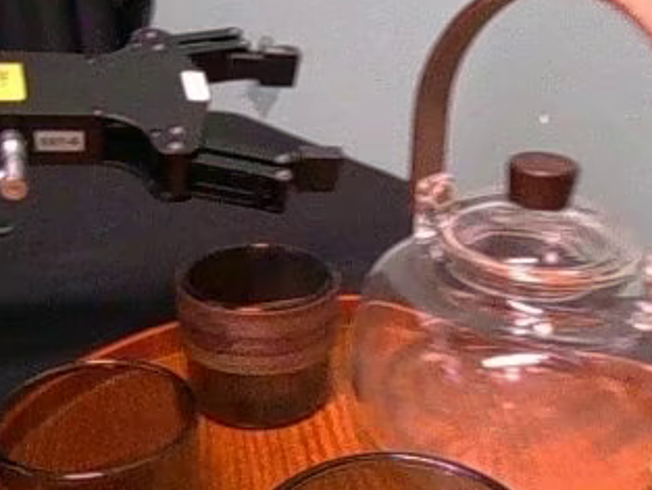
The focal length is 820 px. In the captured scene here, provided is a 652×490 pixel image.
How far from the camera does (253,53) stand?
41.1 centimetres

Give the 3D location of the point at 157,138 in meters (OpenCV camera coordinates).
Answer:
(-0.067, -0.041, 0.335)

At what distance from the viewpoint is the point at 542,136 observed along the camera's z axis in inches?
22.63

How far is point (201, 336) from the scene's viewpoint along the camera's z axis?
34.5 cm

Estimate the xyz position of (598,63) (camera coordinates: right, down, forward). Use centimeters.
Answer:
(17.3, -11.4, 52.6)

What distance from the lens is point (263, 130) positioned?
32.65 inches

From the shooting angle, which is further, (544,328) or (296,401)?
(296,401)

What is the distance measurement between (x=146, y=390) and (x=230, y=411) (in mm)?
66

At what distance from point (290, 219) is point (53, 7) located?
0.524 metres

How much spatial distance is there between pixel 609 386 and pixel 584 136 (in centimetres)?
30.0

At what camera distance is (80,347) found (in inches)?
16.87

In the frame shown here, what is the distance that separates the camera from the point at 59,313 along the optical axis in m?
0.462

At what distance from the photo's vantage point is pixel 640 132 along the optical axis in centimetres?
51.0

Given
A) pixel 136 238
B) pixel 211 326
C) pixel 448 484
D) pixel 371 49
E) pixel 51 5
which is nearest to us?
pixel 448 484

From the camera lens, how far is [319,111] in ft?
2.566

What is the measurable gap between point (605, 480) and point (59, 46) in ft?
2.842

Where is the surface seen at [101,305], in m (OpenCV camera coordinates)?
(-0.128, 0.035, 0.473)

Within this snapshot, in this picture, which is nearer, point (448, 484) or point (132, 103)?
point (448, 484)

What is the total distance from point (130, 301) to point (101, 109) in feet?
0.524

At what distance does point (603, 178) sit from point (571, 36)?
0.093 metres

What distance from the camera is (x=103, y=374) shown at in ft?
0.972

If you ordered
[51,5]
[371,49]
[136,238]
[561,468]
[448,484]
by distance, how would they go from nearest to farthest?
[448,484], [561,468], [136,238], [371,49], [51,5]

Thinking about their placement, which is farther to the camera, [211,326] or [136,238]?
[136,238]
